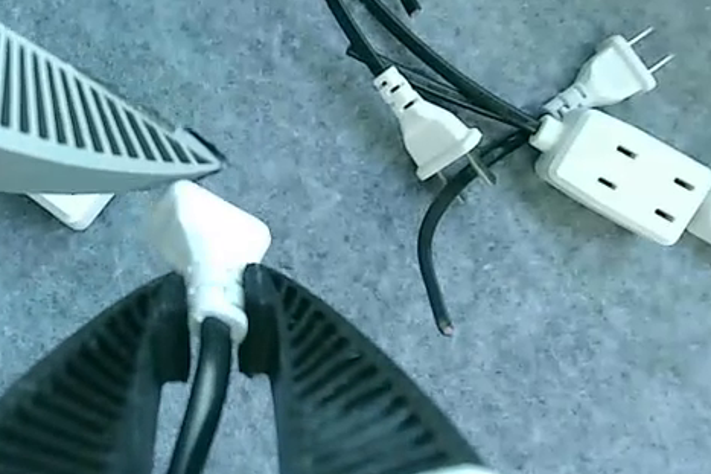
Prompt: Using depth, how far is the white plug @ (436, 136) from the corded outlet @ (641, 183) in cm? Number only.
Response: 7

Prompt: I want to know how far the white plug @ (436, 136) is from the camera. Measure in cm. Number only.
Response: 23

Prompt: How wide is the corded outlet @ (641, 183) where the fingers would close on it in cm? Number only.
Response: 3

Prompt: At what distance from the camera does the corded outlet @ (641, 183) appear in cm? Number only.
Response: 23

